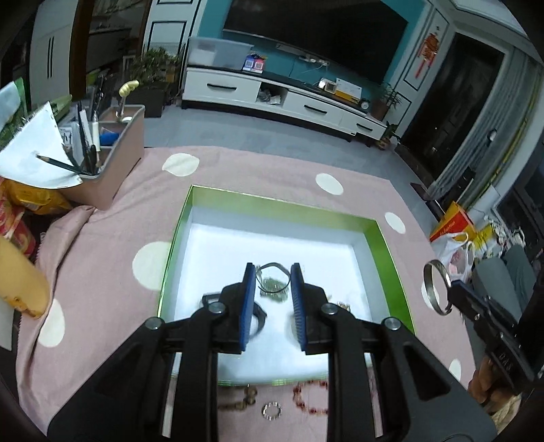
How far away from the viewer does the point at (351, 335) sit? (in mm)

61mm, roughly.

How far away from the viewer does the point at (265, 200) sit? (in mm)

259mm, roughly.

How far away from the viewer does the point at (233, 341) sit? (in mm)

62mm, roughly.

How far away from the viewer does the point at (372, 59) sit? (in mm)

1494mm, roughly.

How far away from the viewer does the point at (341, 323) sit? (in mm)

68mm, roughly.

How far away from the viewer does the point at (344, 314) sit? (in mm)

74mm, roughly.

